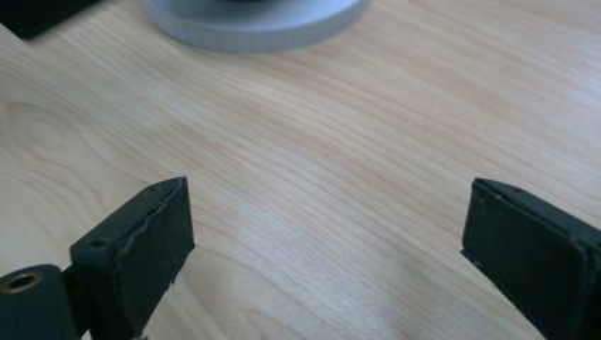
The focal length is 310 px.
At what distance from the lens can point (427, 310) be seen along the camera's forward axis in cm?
11.1

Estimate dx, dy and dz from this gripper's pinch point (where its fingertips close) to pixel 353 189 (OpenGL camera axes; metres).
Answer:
(0.015, -0.002, -0.025)

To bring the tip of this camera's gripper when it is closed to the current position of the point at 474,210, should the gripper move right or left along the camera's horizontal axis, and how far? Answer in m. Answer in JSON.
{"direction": "right", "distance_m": 0.037}

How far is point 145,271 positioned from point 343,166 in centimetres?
9.7

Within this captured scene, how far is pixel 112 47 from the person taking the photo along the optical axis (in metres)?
0.187

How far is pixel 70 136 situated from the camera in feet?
0.491

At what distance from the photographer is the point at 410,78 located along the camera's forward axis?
17.6 centimetres

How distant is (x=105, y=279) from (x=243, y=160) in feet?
0.304

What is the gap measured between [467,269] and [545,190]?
0.189 ft

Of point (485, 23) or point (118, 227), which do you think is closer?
point (118, 227)

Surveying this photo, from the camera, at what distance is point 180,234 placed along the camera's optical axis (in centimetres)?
8.2

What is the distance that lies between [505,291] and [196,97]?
0.155 meters

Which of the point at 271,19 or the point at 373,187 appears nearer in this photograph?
the point at 373,187

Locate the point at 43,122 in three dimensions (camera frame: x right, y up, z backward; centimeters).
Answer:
(-13.0, 2.4, -15.4)

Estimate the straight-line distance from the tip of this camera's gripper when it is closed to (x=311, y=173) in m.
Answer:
0.029

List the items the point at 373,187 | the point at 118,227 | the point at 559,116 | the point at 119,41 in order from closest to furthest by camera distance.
the point at 118,227
the point at 373,187
the point at 559,116
the point at 119,41

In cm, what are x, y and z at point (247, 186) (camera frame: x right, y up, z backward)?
(-2.3, -0.7, -13.7)

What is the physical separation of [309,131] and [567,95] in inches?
5.77

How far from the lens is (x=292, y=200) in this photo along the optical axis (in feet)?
0.439

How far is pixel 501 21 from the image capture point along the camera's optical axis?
0.207m

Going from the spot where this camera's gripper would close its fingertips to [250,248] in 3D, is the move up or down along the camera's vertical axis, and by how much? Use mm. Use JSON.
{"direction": "down", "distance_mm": 25}

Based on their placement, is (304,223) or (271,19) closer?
(304,223)

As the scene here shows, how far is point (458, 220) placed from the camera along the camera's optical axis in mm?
130

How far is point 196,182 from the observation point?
0.452 feet

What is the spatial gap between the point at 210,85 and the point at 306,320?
12.9 centimetres

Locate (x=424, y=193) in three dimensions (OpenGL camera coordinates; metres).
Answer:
(0.055, -0.011, -0.136)

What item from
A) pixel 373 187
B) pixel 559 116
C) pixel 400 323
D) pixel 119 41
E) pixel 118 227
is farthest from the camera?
pixel 119 41
